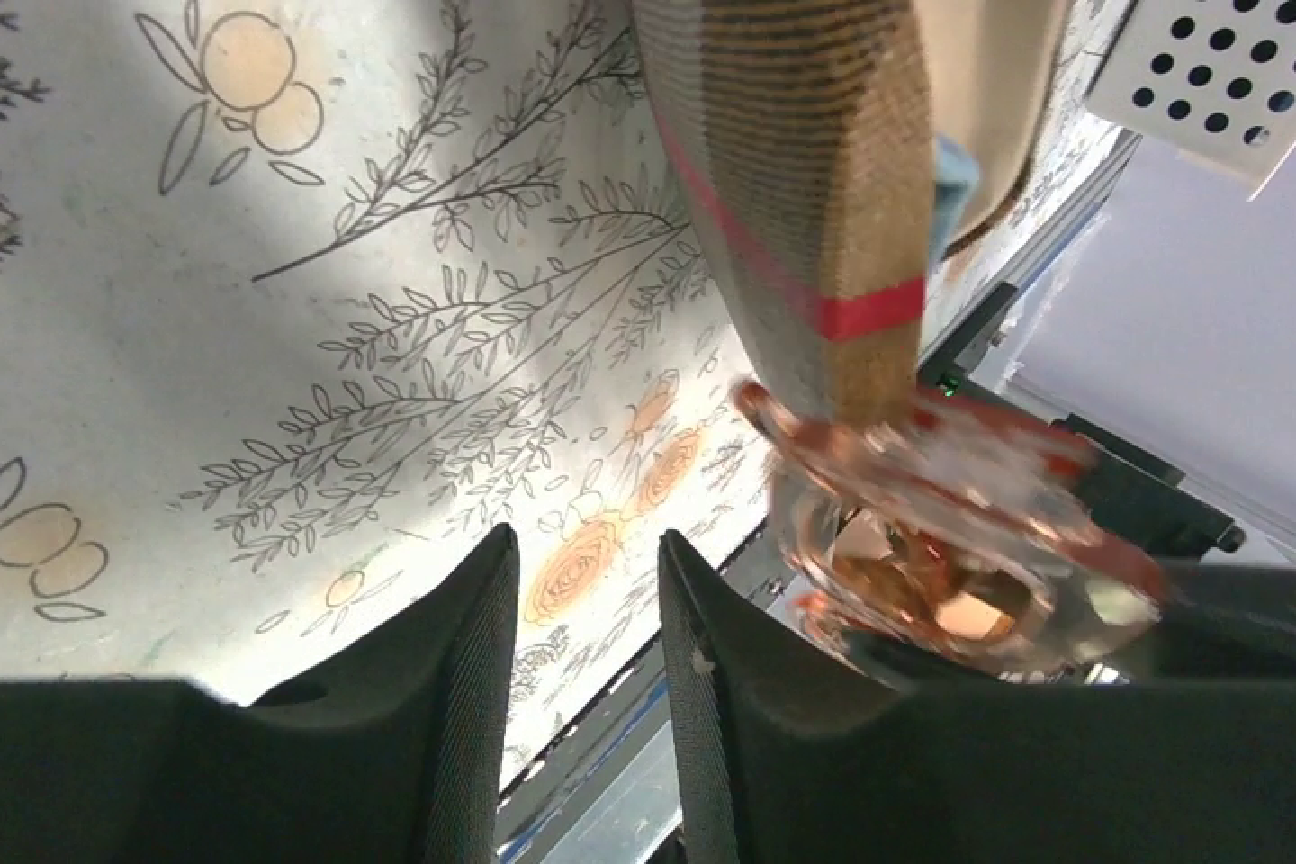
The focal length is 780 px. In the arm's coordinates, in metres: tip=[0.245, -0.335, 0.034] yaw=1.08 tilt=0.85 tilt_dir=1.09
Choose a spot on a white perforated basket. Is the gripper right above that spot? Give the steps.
White perforated basket: at (1224, 71)
Where the gripper would land: (495, 466)
Gap right in the image ≈ 0.360 m
Gap up in the image ≈ -0.018 m, ignoring height (the point only appears above the landing spot because of the viewpoint)
Image right, in the arm's axes = (cos(yaw), sin(yaw)) = (cos(1.08), sin(1.08)) = (0.471, 0.882)
Image up, in the arm's axes = (-sin(yaw), cos(yaw)) = (-0.882, 0.471)
Move = gap right · image right + gap up · image up = 0.360 · (0.471, 0.882) + (-0.018) · (-0.882, 0.471) = (0.185, 0.309) m
New position = tip + move = (0.245, -0.335) + (0.185, 0.309) = (0.430, -0.026) m
Length of the move = √(0.185² + 0.309²) = 0.360 m
Lined up (within 0.02 m)? 0.360 ≥ 0.02, so no
